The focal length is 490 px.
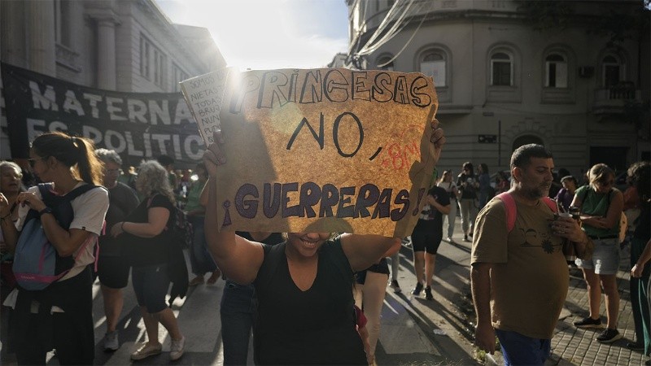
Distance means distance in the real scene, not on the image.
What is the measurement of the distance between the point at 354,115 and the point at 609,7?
2697 centimetres

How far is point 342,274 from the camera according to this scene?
6.90 feet

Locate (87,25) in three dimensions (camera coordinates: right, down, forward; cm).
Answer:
(-1180, -780, 2430)

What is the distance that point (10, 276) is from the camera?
136 inches

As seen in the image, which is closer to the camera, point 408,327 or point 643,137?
point 408,327

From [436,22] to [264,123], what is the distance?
23.8m

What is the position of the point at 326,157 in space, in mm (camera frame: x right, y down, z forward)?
(5, -97, 1862)

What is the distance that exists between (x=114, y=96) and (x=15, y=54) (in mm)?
11239

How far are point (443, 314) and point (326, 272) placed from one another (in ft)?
14.4

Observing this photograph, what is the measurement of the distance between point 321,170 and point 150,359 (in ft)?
11.7

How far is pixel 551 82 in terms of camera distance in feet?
79.3

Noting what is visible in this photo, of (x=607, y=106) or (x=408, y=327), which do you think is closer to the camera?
(x=408, y=327)

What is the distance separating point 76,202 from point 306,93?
1.92 meters

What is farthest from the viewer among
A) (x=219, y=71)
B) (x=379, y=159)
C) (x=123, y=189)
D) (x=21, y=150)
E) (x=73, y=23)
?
(x=73, y=23)

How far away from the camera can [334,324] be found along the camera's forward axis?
6.73ft

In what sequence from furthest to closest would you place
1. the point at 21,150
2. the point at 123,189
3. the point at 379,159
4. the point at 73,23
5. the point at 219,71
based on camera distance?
the point at 73,23
the point at 21,150
the point at 123,189
the point at 219,71
the point at 379,159

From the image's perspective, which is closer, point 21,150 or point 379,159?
point 379,159

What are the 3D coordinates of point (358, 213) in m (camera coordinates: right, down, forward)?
(0.13, 0.12, 1.87)

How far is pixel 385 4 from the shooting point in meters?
26.0

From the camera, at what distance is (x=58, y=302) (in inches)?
115

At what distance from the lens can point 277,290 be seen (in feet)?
6.67

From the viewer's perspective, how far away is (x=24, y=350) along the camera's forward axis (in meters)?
2.85

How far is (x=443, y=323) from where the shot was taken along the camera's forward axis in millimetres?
5695
